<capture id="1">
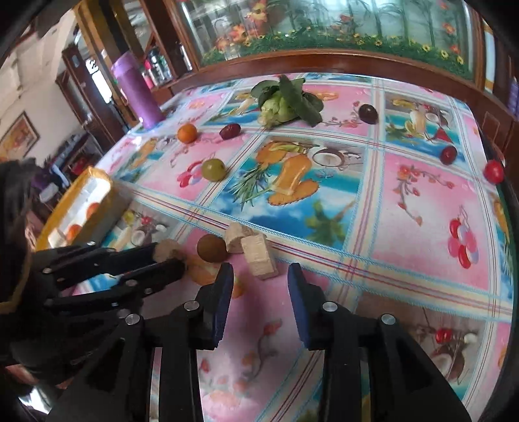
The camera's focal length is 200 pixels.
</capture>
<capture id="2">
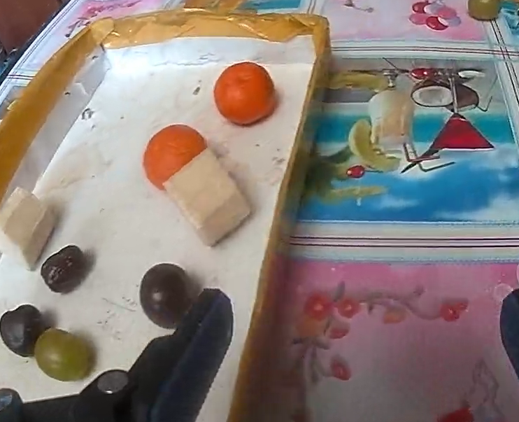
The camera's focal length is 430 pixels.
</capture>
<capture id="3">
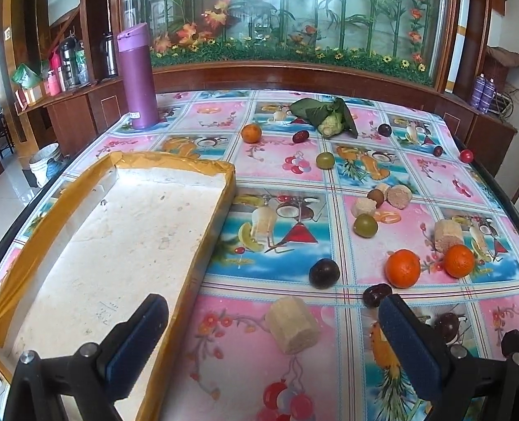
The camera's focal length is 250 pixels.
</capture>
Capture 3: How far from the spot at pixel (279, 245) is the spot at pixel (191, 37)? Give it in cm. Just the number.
130.3

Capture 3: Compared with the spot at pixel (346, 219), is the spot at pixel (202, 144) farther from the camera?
Yes

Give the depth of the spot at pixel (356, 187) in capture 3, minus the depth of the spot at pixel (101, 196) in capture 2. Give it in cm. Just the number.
6.8

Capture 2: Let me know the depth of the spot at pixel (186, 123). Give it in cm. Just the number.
26.2

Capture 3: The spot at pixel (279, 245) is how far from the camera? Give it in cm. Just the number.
24.2

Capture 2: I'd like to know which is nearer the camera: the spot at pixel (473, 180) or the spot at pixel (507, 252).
spot at pixel (507, 252)

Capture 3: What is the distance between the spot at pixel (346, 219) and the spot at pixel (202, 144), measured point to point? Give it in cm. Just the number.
25.8

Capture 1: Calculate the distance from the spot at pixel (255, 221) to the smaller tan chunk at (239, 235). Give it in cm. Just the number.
3.4

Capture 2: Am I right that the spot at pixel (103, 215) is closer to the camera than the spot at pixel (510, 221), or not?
No

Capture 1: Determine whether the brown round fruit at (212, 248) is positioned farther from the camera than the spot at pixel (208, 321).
Yes

